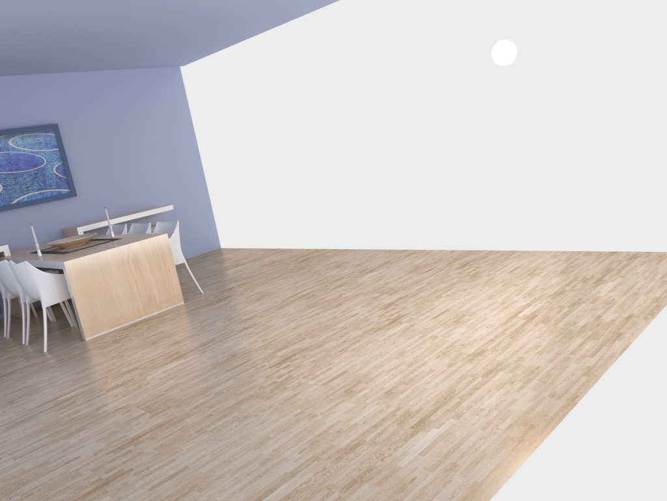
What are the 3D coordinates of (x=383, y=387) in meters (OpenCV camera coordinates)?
(0.26, 0.73, 3.07)

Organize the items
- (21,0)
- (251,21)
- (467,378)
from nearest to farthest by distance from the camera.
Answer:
1. (467,378)
2. (21,0)
3. (251,21)

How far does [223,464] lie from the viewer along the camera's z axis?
2602mm

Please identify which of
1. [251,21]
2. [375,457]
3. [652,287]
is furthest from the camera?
[251,21]

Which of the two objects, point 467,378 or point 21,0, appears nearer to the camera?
point 467,378

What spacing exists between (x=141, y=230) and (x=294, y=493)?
4.86 meters

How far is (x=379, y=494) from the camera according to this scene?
2177 millimetres

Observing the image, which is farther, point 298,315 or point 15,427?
point 298,315

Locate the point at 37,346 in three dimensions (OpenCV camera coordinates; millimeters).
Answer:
(-2651, 860, 5172)

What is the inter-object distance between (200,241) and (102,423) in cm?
542

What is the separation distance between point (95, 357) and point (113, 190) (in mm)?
3647

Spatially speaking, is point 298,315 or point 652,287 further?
point 298,315

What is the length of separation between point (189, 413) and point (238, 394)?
0.29 metres

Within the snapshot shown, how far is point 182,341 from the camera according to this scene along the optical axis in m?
4.52

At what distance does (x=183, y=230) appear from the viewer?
8.34 metres

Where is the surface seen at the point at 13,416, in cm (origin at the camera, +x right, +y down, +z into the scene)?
(-202, 104, 364)

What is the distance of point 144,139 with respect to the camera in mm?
7910

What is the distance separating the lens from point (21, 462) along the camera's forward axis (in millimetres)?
2996

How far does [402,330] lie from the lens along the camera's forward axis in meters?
3.85

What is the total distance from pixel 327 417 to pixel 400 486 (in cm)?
71

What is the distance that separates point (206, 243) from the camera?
28.3ft

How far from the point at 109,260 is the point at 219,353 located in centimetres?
177

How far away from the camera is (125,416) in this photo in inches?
131
